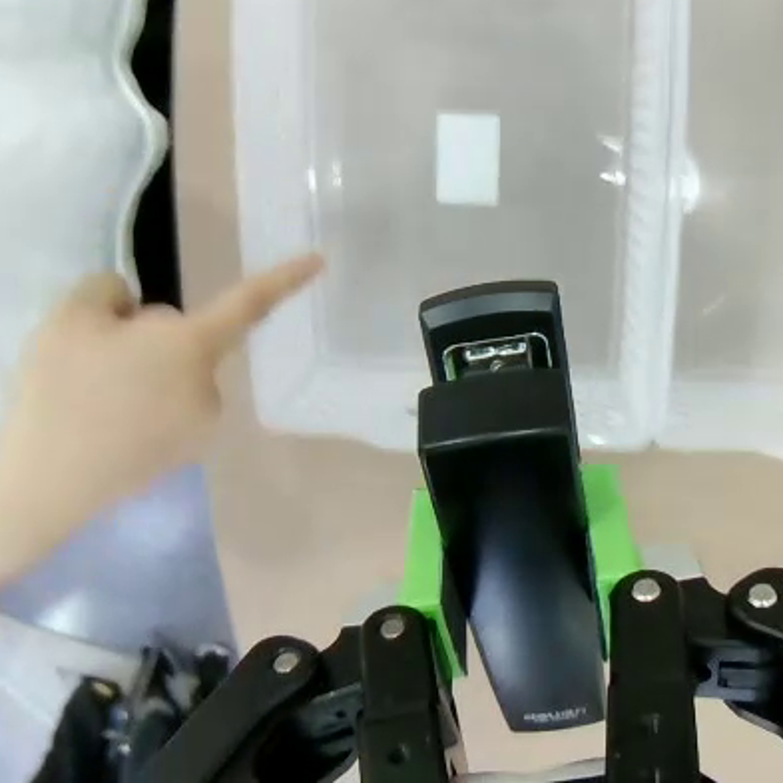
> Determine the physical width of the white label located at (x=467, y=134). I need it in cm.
Best guess: 3.5 cm.
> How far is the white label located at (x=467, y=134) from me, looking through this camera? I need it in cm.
40.2 cm, roughly.
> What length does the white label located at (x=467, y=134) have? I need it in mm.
52 mm end to end.
